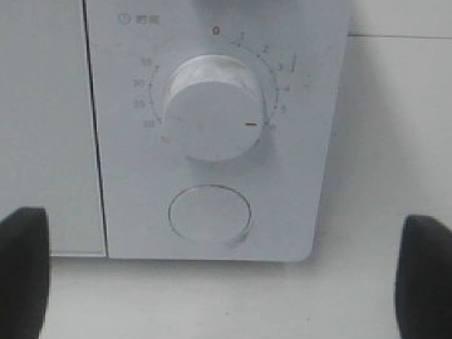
Q1. how wide would u say the round door button at pixel (211, 215) is
A1. 1.4 inches

Q2. Can you tell how far the round door button at pixel (211, 215) is from the camera?
A2. 10.6 inches

